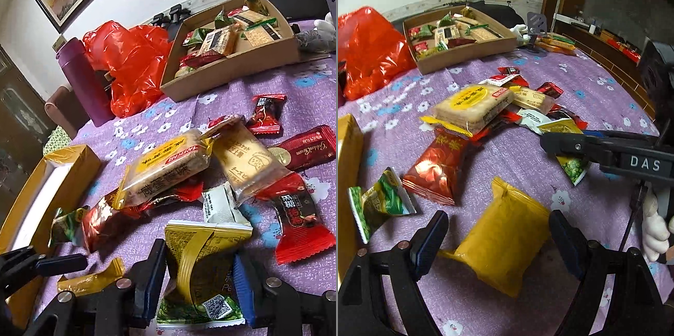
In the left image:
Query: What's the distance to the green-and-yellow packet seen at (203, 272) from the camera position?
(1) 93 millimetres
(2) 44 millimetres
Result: 1
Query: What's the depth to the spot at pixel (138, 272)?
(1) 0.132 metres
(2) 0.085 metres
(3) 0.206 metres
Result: 2
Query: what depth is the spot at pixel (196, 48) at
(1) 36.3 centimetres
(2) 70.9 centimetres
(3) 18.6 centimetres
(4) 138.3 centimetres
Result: 1
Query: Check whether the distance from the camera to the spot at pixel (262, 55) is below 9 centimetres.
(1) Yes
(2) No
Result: 2
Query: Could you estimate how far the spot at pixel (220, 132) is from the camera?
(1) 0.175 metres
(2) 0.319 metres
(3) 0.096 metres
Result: 1
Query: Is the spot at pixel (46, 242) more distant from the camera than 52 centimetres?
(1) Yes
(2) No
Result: 2
